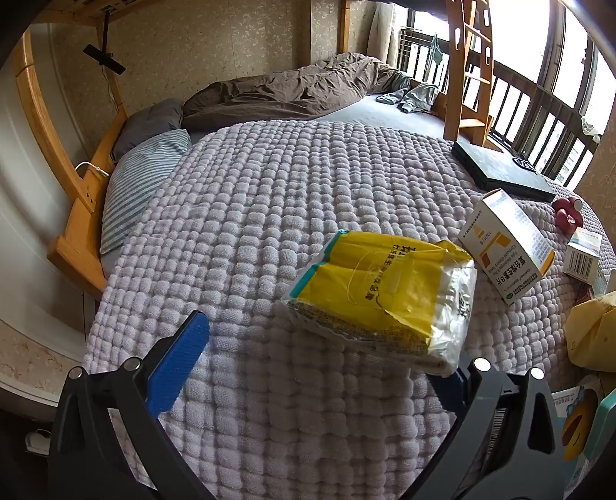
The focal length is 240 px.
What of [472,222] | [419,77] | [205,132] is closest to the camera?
[472,222]

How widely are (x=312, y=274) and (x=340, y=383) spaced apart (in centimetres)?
5.1

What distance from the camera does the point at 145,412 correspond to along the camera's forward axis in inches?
1.64

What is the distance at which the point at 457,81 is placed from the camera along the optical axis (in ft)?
2.191

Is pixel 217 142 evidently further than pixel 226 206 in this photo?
Yes

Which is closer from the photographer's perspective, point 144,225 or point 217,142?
point 144,225

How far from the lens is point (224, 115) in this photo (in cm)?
98.0

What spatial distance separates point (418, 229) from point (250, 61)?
2224 millimetres

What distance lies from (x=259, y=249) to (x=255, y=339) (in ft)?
0.172

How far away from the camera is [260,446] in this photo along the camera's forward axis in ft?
0.246

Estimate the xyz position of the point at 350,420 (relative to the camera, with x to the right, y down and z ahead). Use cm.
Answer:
(1.9, 7.2, 8.2)

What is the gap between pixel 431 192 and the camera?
0.164 metres

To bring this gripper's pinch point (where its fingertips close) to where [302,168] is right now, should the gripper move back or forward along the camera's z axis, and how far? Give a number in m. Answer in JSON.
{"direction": "forward", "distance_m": 0.046}

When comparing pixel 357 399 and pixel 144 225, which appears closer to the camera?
pixel 357 399

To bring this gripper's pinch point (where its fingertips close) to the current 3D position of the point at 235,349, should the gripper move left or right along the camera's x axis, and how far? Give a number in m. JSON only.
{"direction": "left", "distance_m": 0.032}

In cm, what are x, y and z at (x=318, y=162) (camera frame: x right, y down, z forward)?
(1.1, -7.2, 18.2)

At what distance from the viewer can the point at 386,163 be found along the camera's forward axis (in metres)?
0.184

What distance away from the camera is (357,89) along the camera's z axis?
4.413 feet

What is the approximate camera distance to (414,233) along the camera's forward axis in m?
0.139

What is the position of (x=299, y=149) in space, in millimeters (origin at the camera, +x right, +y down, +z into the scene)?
(-5, -91, 195)

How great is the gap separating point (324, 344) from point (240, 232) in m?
0.083

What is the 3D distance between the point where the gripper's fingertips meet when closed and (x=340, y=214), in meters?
0.065

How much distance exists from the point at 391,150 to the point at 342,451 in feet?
0.744

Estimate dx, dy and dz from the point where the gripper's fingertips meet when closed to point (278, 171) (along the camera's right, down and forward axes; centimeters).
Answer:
(-2.0, -9.6, 4.4)

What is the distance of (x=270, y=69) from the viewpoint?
5.517 feet

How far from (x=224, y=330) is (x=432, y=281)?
9.4 centimetres

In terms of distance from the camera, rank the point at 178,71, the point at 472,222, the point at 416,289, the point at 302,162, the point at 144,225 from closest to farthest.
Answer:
the point at 416,289
the point at 472,222
the point at 144,225
the point at 302,162
the point at 178,71
